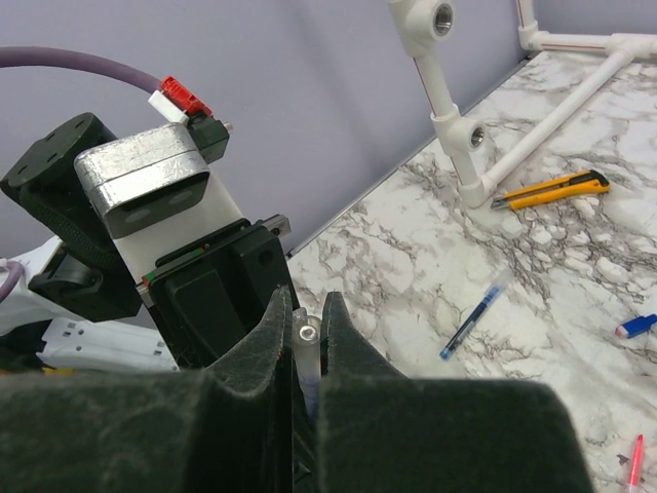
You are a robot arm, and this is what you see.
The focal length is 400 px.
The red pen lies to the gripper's right.
